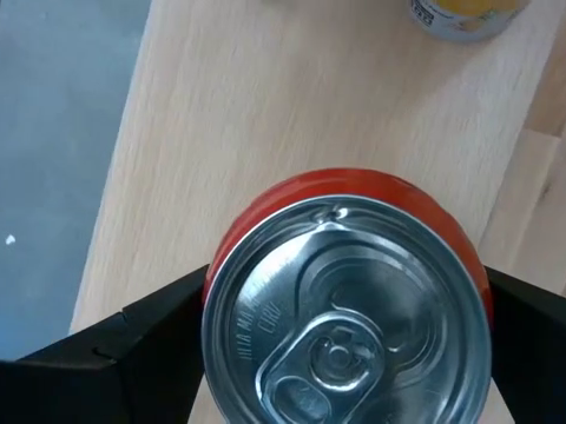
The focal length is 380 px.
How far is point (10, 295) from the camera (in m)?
1.431
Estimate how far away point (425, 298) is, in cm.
8.1
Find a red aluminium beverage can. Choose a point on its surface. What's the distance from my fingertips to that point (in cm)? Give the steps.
Where the fingertips would meet: pixel (346, 281), depth ≈ 11.0 cm
Red aluminium beverage can: pixel (348, 311), depth ≈ 8.2 cm
Forward = object depth − fingertip depth = 8.2 − 11.0 = -2.8 cm
Right of the fingertips ≈ -0.2 cm
Down from the fingertips ≈ 0.2 cm
Total distance = √(forward² + right² + down²) = √((-2.8)² + (-0.2)² + 0.2²) = 2.8 cm
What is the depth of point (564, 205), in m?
0.308
